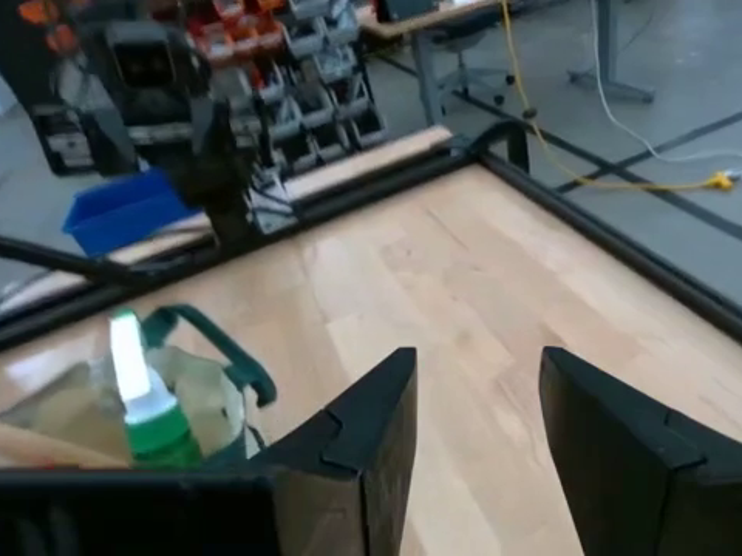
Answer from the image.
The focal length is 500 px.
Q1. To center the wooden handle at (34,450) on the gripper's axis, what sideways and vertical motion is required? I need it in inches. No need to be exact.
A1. Left 9 inches, down 5 inches.

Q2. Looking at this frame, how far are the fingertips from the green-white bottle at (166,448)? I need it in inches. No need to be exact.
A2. 9 inches.

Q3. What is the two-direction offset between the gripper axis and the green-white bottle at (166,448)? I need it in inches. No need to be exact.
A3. Left 6 inches, down 5 inches.

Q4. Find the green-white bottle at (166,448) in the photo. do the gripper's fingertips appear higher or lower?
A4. Higher.

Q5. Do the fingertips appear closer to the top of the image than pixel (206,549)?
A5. Yes.

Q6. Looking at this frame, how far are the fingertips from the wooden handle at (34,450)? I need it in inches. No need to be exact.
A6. 12 inches.

